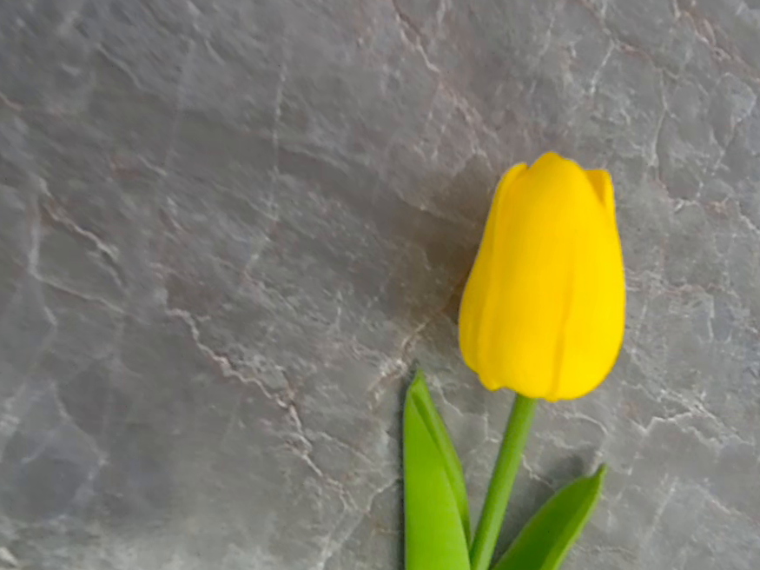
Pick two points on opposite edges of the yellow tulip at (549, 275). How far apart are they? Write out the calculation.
Real size: about 2.9 cm
Edge pixels: (475, 260), (625, 292)
Size in the image = sqrt((625 - 475)^2 + (292 - 260)^2) = 153 px
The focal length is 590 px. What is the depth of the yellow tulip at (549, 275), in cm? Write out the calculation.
Depth = focal length * real size / size in the image = 590 * 2.9 / 153 = 11.2 cm
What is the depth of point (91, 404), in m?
0.105
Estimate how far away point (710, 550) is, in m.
0.199
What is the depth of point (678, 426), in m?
0.178
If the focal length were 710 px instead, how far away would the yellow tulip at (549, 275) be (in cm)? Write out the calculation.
Depth = focal length * real size / size in the image = 710 * 2.9 / 153 = 13.5 cm
